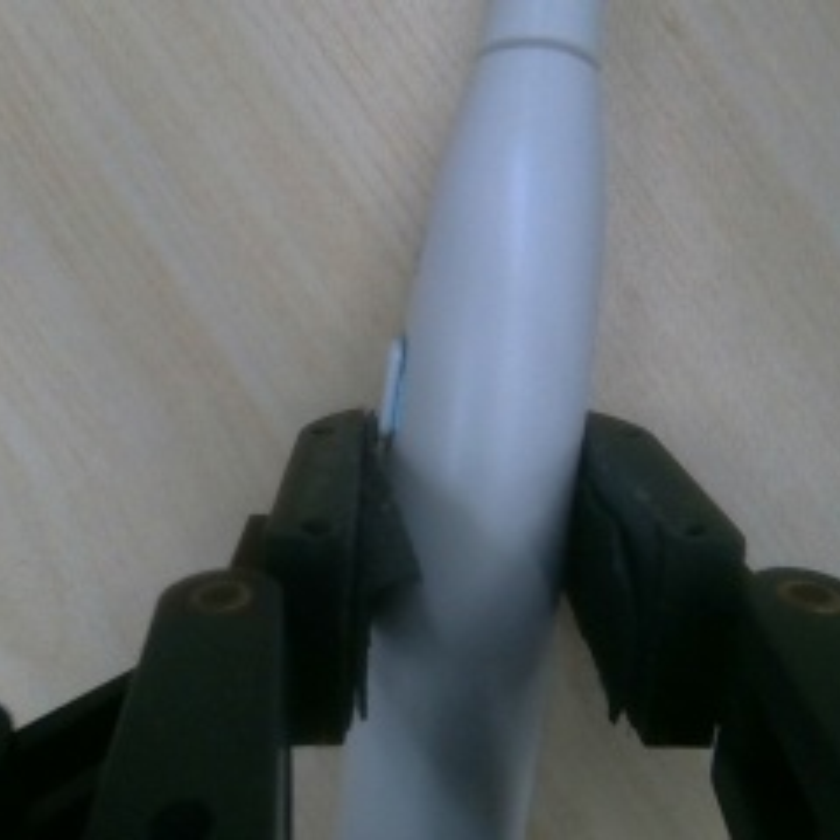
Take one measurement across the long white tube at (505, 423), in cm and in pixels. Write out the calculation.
True size ≈ 2.2 cm
Edge pixels: (389, 410), (580, 432)
Apparent size = sqrt((580 - 389)^2 + (432 - 410)^2) = 192 px
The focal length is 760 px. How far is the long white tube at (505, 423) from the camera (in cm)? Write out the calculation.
Distance from the camera = focal length * true size / apparent size = 760 * 2.2 / 192 = 8.7 cm
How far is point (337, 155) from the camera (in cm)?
11.4
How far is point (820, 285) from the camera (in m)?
0.11
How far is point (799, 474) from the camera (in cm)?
11.4
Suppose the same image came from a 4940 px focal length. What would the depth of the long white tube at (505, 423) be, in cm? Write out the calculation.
Distance from the camera = focal length * true size / apparent size = 4940 * 2.2 / 192 = 56.6 cm
